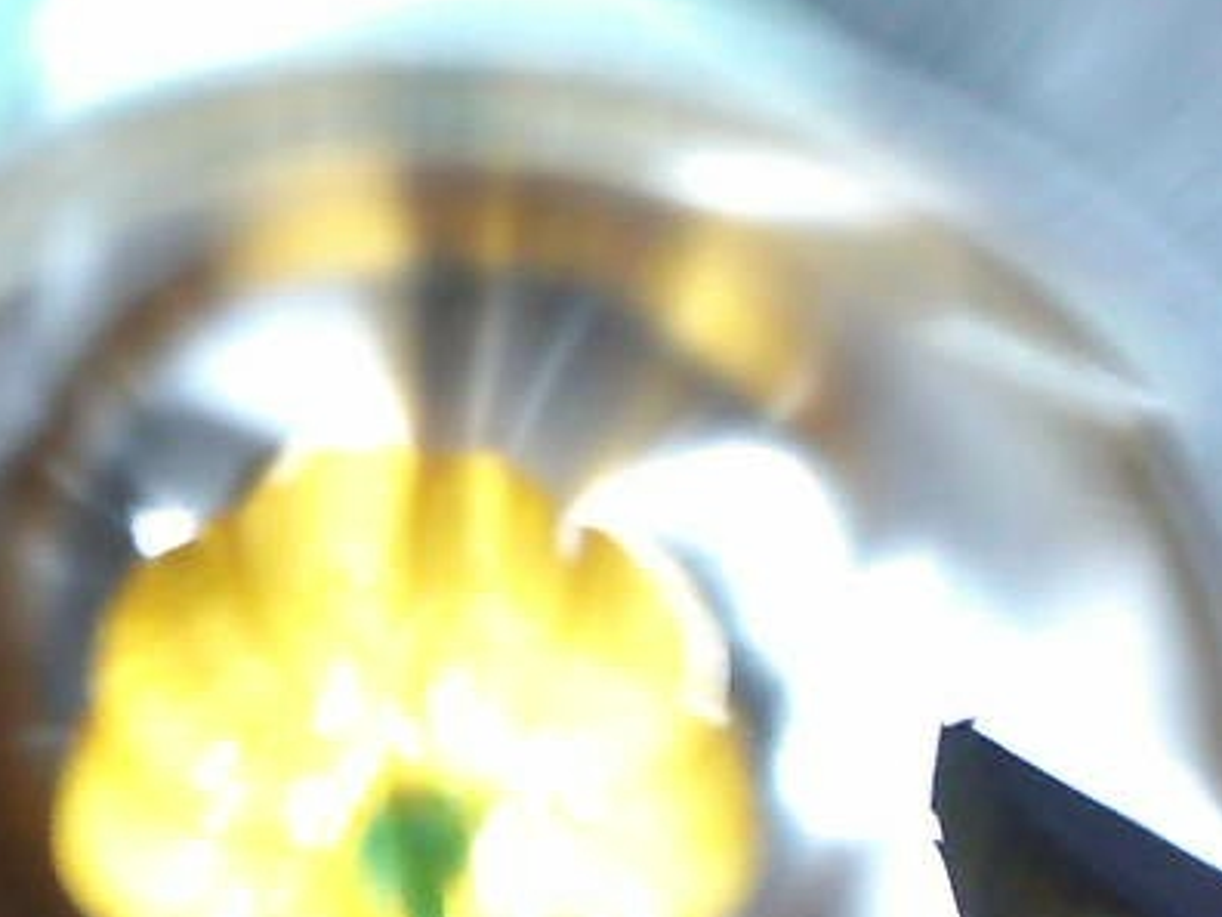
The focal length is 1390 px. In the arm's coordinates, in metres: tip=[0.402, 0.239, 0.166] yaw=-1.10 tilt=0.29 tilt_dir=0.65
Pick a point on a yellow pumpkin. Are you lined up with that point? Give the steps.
Yellow pumpkin: at (411, 782)
Spot straight below the gripper: (470, 697)
Offset right in the picture: about -0.006 m
Offset up in the picture: about -0.009 m
Picture right, in the arm's axes = (cos(yaw), sin(yaw)) = (cos(-1.10), sin(-1.10)) = (0.454, -0.891)
Picture up, in the arm's axes = (-sin(yaw), cos(yaw)) = (0.891, 0.454)
Move = offset right * picture right + offset up * picture up = -0.006 * (0.454, -0.891) + (-0.009) * (0.891, 0.454) = (-0.011, 0.001) m
New position = tip + move = (0.402, 0.239) + (-0.011, 0.001) = (0.391, 0.240) m
Length of the move = sqrt((-0.011)^2 + 0.001^2) = 0.011 m
Lined up (within 0.02 m)? 0.011 < 0.02, so yes
